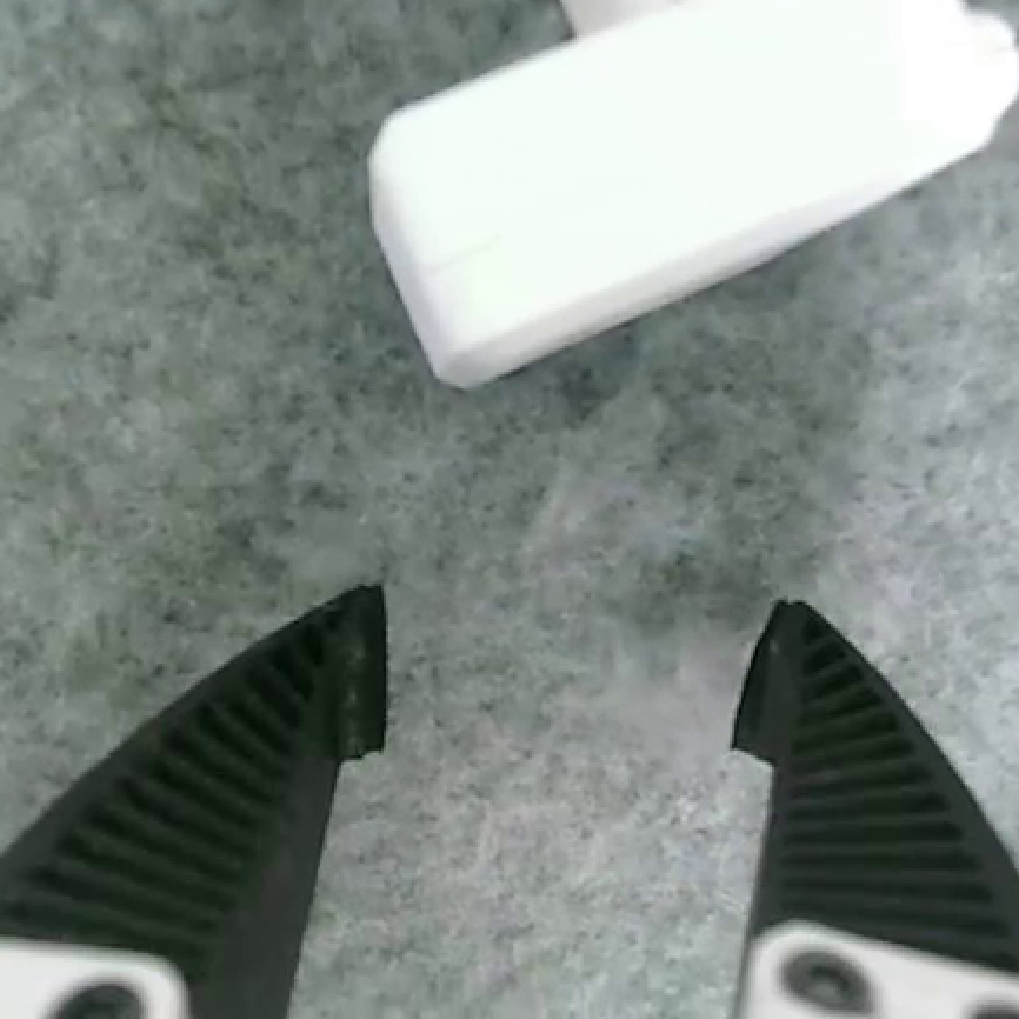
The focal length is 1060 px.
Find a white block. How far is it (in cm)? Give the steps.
Location: (683, 137)
Edge pixels: (643, 16), (752, 267)
Apparent size = sqrt((752 - 643)^2 + (267 - 16)^2) = 274 px
True size ≈ 2.1 cm
Distance from the camera = focal length * true size / apparent size = 1060 * 2.1 / 274 = 8.1 cm
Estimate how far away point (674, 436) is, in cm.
12.3
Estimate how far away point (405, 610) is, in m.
0.128
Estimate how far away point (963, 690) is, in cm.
13.3
